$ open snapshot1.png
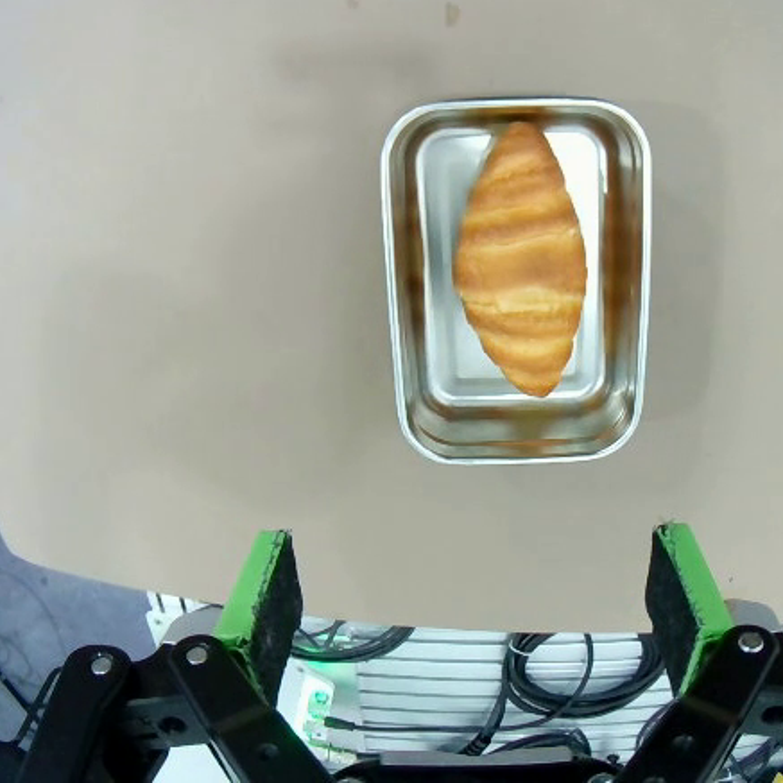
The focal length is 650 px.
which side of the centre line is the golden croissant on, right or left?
right
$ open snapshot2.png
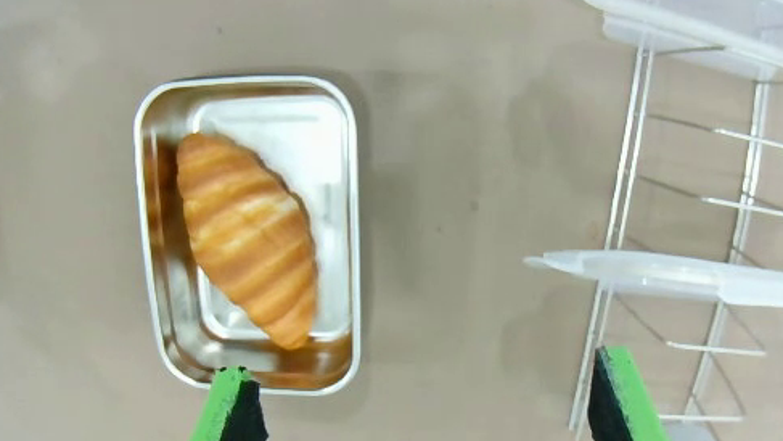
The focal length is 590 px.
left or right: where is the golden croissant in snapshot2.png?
left
